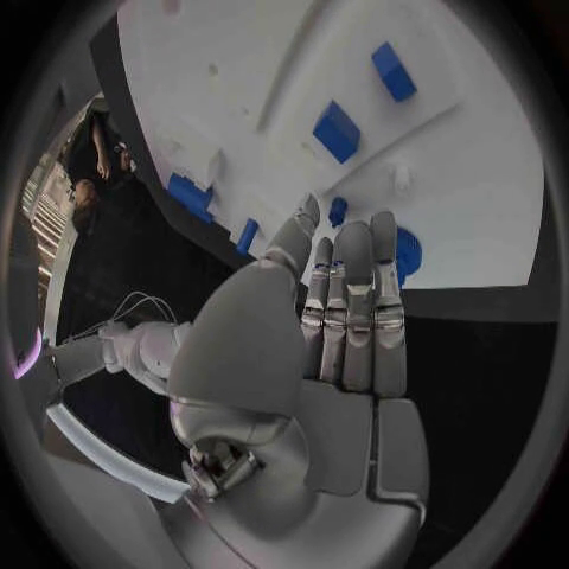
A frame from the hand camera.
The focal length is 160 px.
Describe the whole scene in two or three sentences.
A grey robotic hand with jointed fingers reaches towards a white surface with several pieces of different shapes on it. The view is round and distorted, as if through a fisheye lens, with dark areas around the surface. Part of another robot arm and a cluttered background can be seen on the left.

How far away from the viewer does the small blue peg at (338, 212) sit? Use a full sentence.
Looking through the camera, the small blue peg at (338, 212) is about 11.4 centimetres away.

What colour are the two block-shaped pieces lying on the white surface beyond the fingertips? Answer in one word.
Blue

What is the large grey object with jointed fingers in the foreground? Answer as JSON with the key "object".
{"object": "robotic hand"}

quick check: the surface at (315, 132) or the surface at (314, 168) closer to cam? Use a full sentence.
Between the surface at (315, 132) and the surface at (314, 168), the one closer to the camera is the surface at (315, 132).

